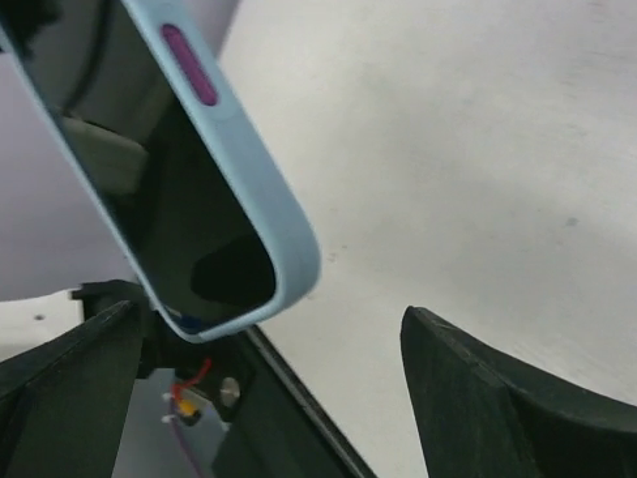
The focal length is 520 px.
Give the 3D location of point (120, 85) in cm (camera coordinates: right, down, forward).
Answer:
(-5.2, -4.0, 13.3)

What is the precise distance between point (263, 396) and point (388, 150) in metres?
0.256

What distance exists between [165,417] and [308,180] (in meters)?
0.347

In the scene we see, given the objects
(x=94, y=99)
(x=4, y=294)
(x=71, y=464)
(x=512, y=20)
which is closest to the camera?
(x=71, y=464)

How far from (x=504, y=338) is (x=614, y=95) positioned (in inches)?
6.07

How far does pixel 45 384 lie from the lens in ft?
0.274

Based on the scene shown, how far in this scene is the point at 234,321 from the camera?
139 mm

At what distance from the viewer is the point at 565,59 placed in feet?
1.083

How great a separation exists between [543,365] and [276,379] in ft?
0.823

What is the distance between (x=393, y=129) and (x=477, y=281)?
150 millimetres

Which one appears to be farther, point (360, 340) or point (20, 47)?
point (360, 340)

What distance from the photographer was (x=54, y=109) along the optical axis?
0.158m

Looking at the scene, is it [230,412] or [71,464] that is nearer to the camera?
[71,464]

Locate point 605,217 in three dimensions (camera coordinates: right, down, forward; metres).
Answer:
(0.159, -0.012, 0.295)

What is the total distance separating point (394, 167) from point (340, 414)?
0.204 metres

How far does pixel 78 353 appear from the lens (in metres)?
0.098

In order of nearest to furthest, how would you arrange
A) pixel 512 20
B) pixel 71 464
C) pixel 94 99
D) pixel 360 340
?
pixel 71 464 < pixel 94 99 < pixel 512 20 < pixel 360 340

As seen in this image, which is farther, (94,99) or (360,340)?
(360,340)

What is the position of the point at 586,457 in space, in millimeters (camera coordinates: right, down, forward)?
(32, 26, 63)

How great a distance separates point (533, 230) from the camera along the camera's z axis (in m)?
0.325

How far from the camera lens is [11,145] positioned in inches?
25.05

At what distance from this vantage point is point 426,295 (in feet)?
1.226

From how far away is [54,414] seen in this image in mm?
86
